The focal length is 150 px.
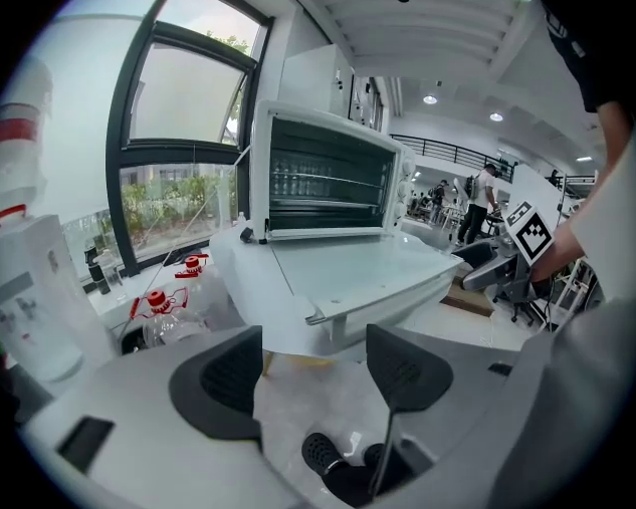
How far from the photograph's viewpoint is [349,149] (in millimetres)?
314

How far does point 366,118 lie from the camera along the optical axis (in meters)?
1.188

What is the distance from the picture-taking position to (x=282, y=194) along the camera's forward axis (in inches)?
11.56

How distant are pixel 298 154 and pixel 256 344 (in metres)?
0.323

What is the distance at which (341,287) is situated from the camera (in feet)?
0.627

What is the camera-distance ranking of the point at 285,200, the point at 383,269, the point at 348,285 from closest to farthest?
the point at 348,285 < the point at 383,269 < the point at 285,200

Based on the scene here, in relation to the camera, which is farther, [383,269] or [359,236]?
[359,236]

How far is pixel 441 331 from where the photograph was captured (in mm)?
1021

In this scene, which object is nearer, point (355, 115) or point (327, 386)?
point (327, 386)

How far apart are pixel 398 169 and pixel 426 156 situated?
7.287 metres

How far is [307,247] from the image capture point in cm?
31.7

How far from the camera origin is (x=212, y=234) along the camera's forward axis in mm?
1089

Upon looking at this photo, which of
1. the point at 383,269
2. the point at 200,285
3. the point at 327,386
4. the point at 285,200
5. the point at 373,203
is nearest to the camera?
the point at 383,269

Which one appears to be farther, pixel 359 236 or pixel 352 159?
pixel 359 236

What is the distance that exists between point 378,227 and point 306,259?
26.3 cm

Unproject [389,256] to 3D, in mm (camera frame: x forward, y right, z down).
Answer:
(303, 150, 5)

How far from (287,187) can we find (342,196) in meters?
0.140

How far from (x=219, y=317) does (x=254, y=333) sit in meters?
0.722

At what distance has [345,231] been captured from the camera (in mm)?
359

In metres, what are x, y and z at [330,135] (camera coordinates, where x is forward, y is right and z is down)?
(0.274, 0.026, -0.256)

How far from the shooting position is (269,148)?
215 mm

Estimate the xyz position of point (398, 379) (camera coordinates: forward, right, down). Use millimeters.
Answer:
(56, 38, 61)

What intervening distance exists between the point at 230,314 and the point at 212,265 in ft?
0.858
